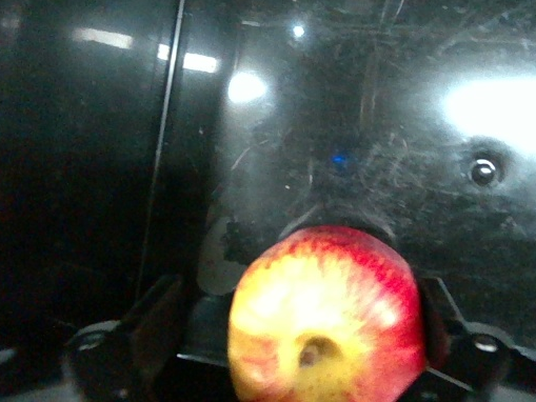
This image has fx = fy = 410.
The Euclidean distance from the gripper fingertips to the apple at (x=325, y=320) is 2.0 in.
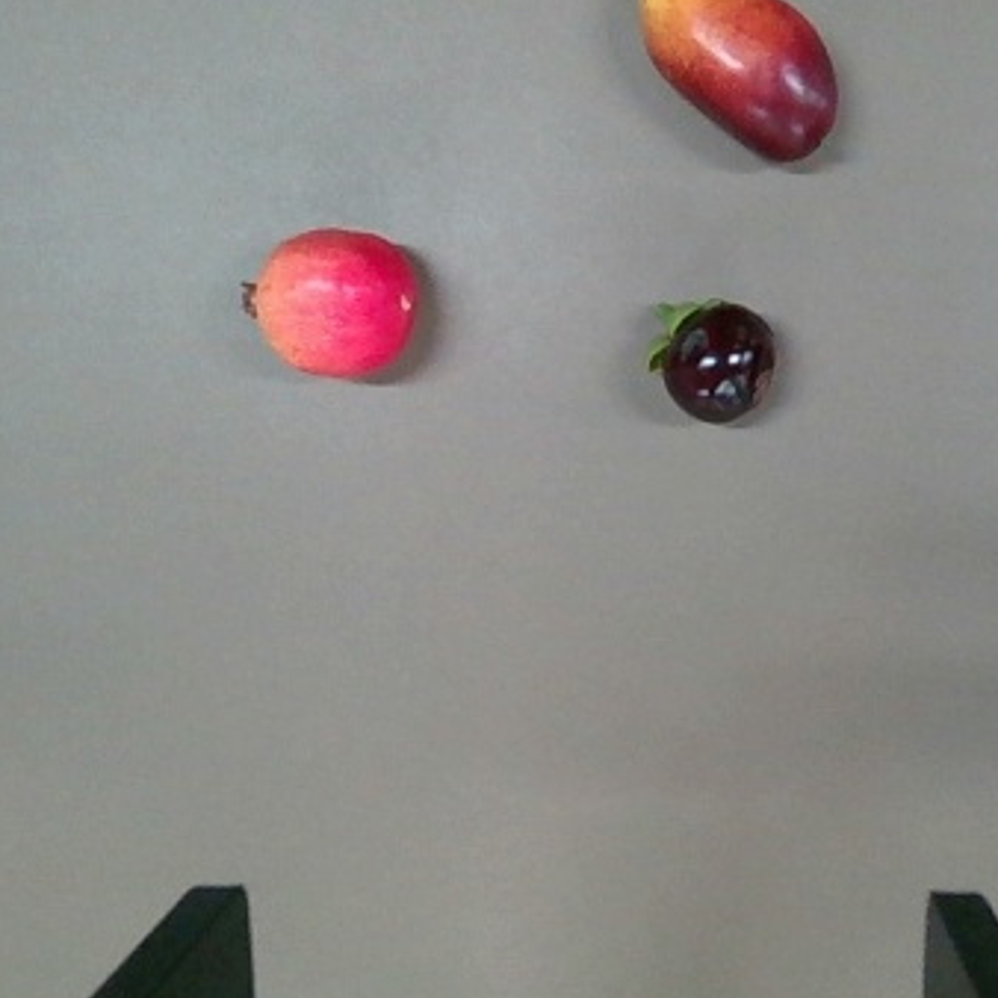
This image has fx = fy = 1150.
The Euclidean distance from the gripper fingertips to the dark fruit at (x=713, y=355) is 16.9 in.
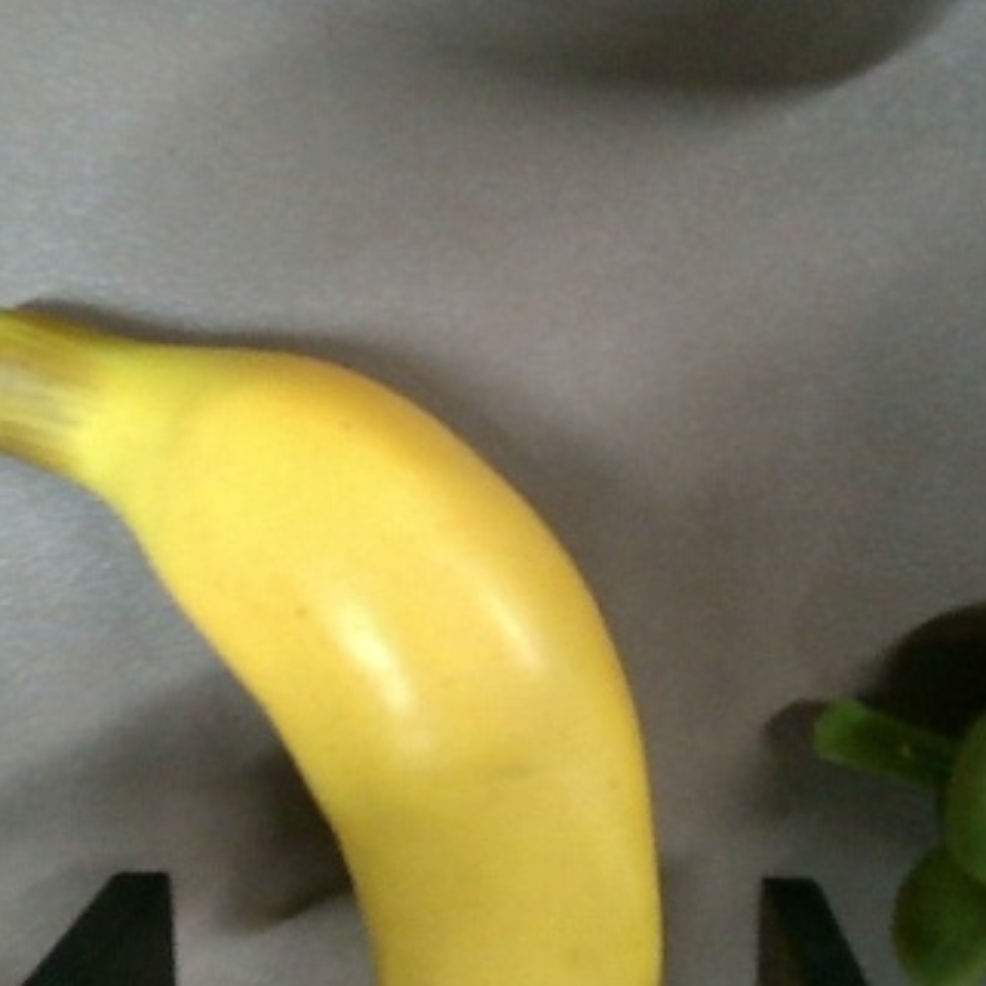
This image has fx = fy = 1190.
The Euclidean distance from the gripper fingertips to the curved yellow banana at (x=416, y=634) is 2.4 in.
